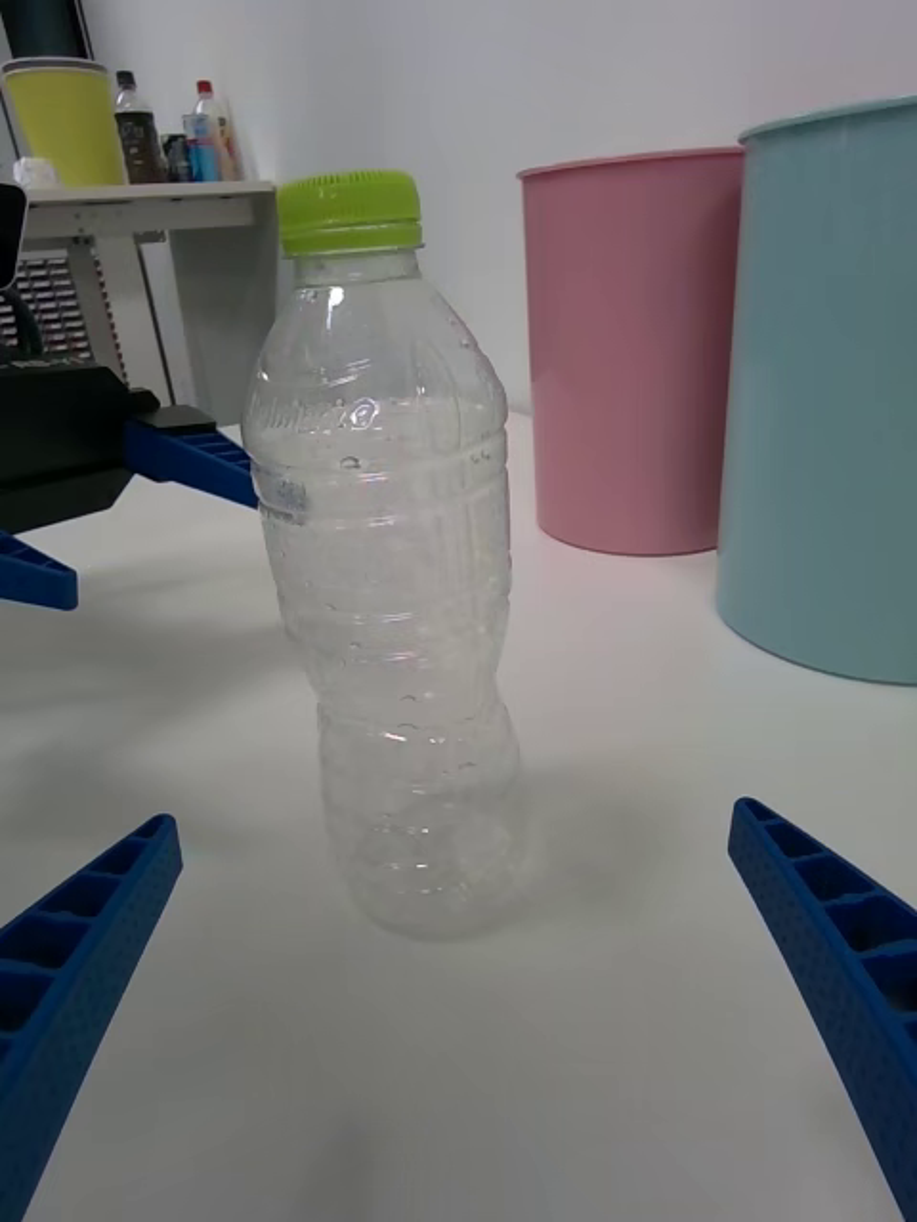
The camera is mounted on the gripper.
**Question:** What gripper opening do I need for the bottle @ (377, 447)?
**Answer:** I'd say 2 inches.

